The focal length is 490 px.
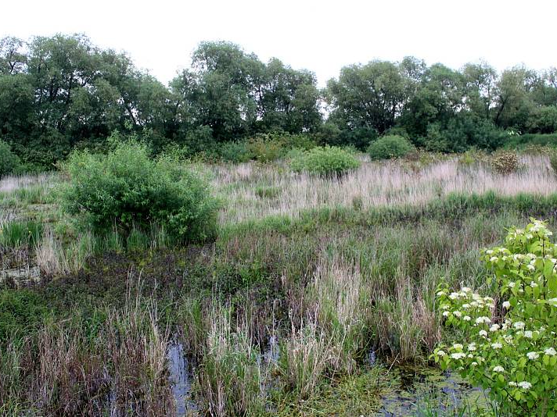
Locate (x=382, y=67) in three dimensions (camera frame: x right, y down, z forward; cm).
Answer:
(804, -1087, 3747)

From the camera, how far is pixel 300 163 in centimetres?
1504

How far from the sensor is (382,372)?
380cm

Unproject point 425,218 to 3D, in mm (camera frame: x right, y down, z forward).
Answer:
(2469, 163, 8148)

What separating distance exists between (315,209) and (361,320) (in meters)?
5.30

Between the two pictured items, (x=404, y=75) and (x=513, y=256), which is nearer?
(x=513, y=256)

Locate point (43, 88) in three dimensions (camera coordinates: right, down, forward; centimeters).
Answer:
(-1466, -749, 3036)

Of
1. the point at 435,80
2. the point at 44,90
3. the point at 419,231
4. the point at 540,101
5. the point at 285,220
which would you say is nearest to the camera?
the point at 419,231

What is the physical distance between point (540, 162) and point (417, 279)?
32.4 feet

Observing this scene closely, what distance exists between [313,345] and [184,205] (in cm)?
456

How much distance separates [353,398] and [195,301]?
180 centimetres

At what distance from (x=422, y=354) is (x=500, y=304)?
3.57 feet

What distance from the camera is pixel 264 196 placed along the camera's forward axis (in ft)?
38.8

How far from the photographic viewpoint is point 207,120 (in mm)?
33125

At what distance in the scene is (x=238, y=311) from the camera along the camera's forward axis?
4.71 meters

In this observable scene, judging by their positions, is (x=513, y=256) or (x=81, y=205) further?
(x=81, y=205)

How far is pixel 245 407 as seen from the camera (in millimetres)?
3197

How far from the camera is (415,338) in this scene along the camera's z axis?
4.05 meters

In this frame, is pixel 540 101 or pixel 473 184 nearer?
pixel 473 184

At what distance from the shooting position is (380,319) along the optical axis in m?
4.34

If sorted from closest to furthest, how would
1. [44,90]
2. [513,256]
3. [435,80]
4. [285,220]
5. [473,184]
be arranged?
[513,256]
[285,220]
[473,184]
[44,90]
[435,80]

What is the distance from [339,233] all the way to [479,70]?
37.6 meters

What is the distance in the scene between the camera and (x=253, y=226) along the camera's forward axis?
26.9 feet
